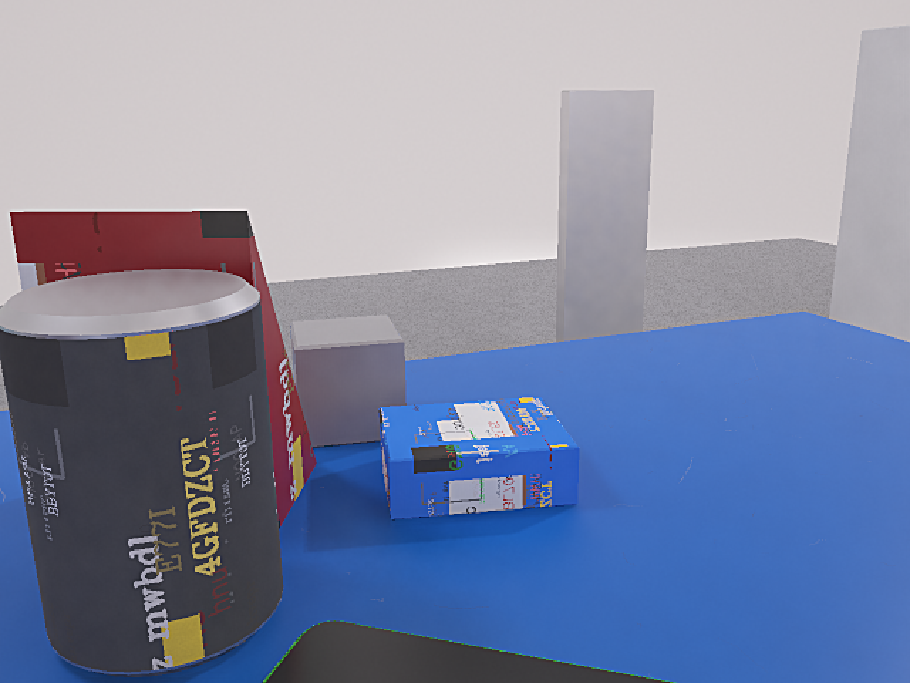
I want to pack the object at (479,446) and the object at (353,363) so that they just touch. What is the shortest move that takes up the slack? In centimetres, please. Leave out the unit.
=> 2.0
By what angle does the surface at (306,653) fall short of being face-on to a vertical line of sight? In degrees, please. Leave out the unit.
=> 0
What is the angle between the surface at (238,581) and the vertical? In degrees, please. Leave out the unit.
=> 0
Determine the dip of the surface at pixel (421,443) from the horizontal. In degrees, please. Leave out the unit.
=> 0
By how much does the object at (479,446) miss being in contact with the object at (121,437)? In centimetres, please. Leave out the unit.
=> 5.5
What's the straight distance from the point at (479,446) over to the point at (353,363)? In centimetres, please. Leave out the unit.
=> 9.0
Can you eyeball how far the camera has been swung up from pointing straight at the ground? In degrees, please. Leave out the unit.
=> 74
